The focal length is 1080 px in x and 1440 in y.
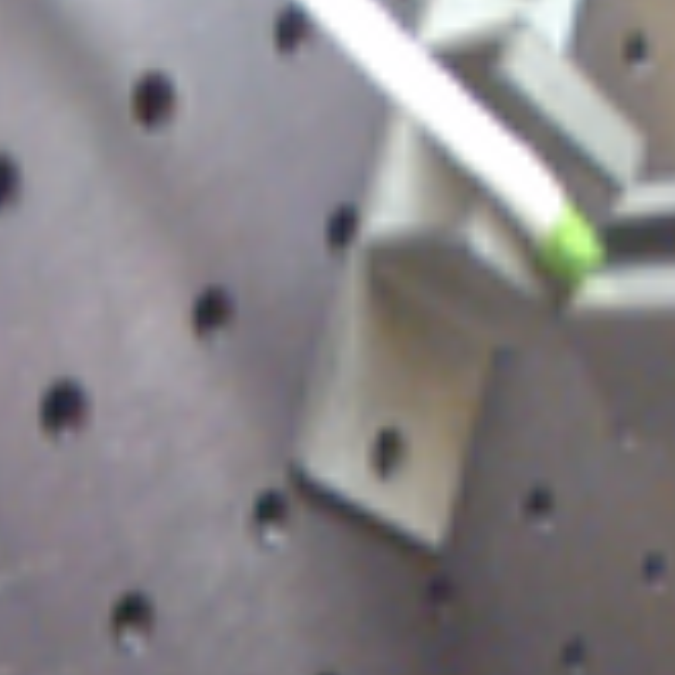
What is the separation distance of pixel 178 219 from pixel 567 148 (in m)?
0.058

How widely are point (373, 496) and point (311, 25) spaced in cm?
5.7

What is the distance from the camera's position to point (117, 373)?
0.151 meters

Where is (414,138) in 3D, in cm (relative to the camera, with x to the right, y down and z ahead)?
(1.2, -2.4, 17.3)

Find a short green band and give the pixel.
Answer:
(557, 240)

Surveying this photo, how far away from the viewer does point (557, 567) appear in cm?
19.9

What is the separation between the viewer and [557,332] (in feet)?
0.528

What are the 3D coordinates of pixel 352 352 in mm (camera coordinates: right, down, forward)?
(2, 2, 168)

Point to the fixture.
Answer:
(444, 209)

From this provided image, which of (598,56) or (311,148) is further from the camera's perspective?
(598,56)

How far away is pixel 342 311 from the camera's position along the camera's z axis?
6.63 inches

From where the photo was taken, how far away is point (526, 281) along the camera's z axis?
0.505 feet

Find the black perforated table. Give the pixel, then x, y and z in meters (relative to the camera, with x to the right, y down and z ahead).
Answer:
[35,414], at (-0.042, 0.008, 0.144)

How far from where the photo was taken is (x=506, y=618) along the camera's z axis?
0.631ft

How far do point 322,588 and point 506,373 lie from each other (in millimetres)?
46

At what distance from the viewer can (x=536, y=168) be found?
14.8cm

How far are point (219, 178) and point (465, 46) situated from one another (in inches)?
1.57

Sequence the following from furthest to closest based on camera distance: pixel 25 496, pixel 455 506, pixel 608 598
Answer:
pixel 608 598
pixel 455 506
pixel 25 496

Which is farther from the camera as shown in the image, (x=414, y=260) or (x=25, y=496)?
(x=414, y=260)

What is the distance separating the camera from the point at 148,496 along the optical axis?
154 mm
